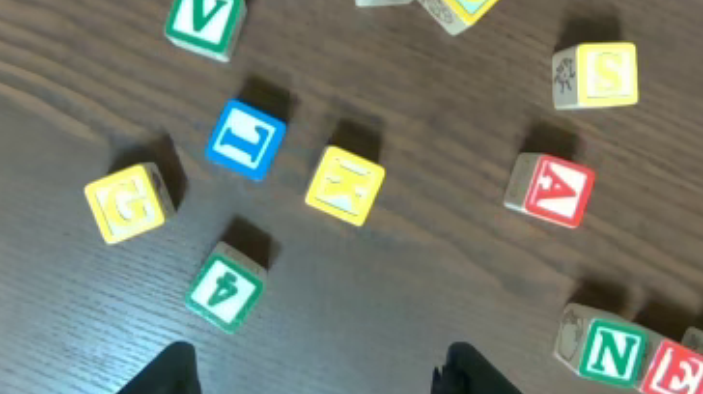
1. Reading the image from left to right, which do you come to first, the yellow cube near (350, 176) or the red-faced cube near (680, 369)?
the yellow cube
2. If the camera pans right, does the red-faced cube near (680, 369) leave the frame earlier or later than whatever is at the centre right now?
later
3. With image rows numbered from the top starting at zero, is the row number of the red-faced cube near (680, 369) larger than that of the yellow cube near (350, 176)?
yes
